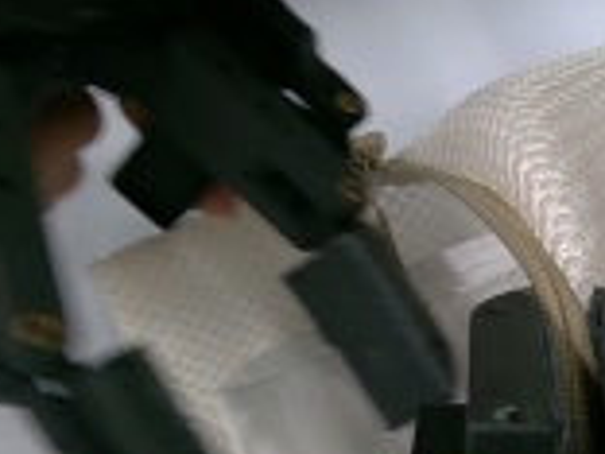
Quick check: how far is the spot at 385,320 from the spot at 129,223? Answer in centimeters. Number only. 14.2
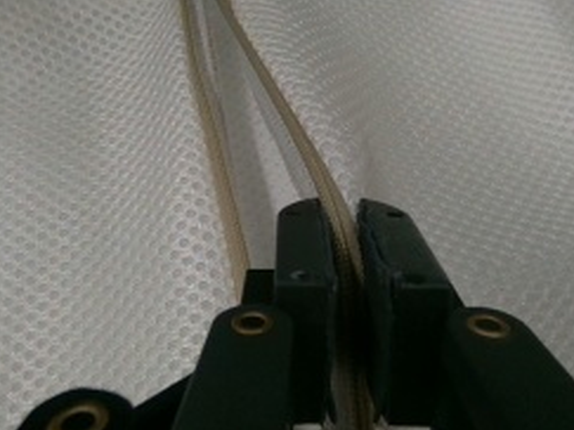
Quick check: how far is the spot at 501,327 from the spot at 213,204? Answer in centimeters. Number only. 9.3
